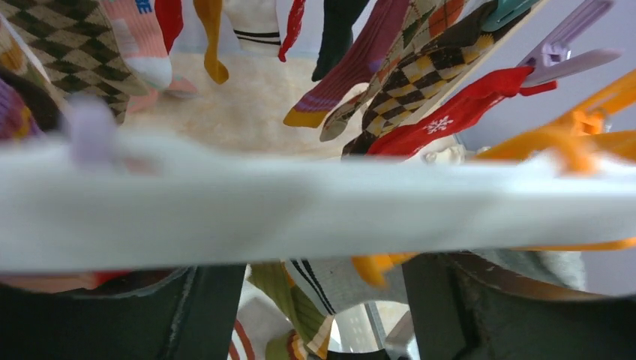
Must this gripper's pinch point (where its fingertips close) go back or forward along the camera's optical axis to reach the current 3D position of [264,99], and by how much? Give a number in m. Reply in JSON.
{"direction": "forward", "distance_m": 0.473}

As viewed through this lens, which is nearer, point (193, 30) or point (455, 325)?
point (455, 325)

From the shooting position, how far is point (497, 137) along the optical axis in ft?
2.397

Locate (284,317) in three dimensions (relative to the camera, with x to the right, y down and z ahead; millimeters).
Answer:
(-54, 191, 450)

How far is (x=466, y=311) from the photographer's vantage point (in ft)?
0.254

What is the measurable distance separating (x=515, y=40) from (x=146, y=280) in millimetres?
806

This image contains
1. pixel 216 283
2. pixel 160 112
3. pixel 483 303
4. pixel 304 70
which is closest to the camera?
pixel 483 303

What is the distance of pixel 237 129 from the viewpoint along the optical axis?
1.893 ft

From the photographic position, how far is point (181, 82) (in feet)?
1.893

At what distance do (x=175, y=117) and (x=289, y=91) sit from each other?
22.0 centimetres

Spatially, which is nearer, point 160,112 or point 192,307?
point 192,307

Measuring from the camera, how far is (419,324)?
114 mm

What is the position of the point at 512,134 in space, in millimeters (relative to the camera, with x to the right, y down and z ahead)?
(411, -99, 699)

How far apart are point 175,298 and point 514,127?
775 millimetres

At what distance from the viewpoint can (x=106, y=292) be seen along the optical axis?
0.064 meters

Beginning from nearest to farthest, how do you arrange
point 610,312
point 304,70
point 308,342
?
point 610,312 → point 308,342 → point 304,70

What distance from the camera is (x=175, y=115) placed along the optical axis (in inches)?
21.57

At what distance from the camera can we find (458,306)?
0.271 feet

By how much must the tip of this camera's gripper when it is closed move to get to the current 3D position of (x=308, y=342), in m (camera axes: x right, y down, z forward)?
(-0.016, 0.153, 0.194)

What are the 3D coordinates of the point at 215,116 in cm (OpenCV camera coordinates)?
(-19.1, -11.2, 57.2)

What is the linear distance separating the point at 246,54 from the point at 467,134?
21.43 inches

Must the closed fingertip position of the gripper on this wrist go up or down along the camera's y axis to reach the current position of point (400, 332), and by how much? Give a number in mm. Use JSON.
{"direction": "down", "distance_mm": 93}

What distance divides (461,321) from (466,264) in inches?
0.60

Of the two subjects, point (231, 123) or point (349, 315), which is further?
point (231, 123)

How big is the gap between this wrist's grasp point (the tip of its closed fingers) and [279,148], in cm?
45.4

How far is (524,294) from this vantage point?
6.1 cm

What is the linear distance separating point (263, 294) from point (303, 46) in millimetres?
509
